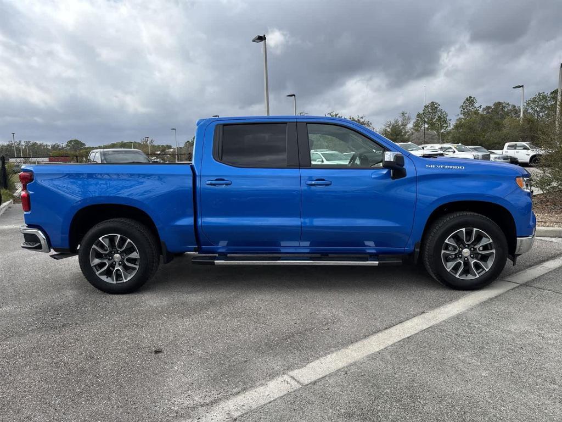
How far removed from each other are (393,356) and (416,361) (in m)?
0.16

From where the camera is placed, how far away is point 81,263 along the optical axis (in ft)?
14.5

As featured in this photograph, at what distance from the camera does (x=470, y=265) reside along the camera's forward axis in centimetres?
440

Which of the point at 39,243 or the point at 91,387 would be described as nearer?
the point at 91,387

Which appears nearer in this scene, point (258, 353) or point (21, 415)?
point (21, 415)

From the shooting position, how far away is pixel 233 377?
2.84m

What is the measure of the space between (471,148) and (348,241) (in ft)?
88.9

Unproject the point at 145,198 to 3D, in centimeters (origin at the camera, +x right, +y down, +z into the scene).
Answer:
(-142, -14, 433)

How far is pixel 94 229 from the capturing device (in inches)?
174

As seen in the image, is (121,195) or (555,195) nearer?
(121,195)

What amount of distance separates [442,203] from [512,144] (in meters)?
26.5

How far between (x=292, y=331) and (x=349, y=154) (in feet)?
6.53

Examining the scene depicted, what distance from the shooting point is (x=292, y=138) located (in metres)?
4.46

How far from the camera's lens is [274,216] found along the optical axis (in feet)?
14.2

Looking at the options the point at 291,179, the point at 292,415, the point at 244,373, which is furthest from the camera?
the point at 291,179

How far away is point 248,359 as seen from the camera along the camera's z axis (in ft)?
10.1

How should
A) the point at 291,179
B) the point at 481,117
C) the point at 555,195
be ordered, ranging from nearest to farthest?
the point at 291,179 < the point at 555,195 < the point at 481,117

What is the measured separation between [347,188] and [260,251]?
115cm

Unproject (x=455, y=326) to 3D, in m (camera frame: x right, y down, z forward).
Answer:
(1.51, 1.00, 3.58)

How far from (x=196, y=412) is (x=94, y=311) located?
2.10 m

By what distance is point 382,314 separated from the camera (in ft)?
12.7

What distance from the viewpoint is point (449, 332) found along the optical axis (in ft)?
11.4

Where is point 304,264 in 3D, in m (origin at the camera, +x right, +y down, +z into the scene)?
(0.25, 0.56, 4.33)
